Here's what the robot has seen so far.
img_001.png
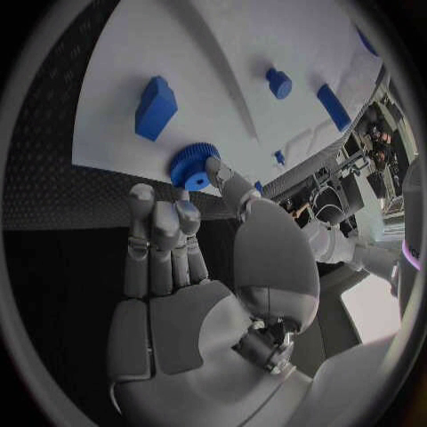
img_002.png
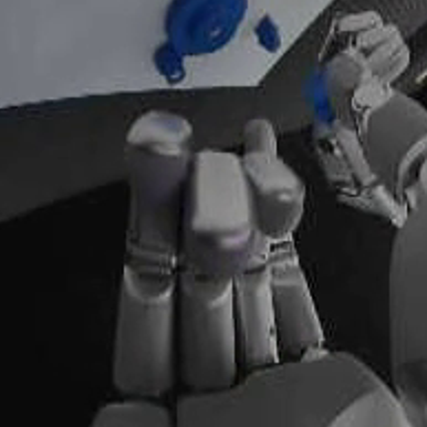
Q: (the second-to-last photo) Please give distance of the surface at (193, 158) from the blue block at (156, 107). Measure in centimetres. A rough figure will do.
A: Roughly 7 cm in a straight line.
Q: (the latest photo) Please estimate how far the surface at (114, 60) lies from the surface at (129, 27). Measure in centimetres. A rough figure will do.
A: 3 cm
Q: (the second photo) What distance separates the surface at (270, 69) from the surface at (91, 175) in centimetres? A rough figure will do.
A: Looks like 23 cm.
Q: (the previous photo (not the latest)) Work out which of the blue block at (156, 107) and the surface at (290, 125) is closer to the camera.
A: The blue block at (156, 107) is nearer the lens.
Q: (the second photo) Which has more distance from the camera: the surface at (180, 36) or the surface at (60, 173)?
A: The surface at (60, 173), I'd say.
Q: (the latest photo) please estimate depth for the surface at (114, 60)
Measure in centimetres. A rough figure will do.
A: It's about 20 cm away.
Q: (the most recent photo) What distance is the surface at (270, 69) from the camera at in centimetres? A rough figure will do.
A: Roughly 35 cm from the viewpoint.
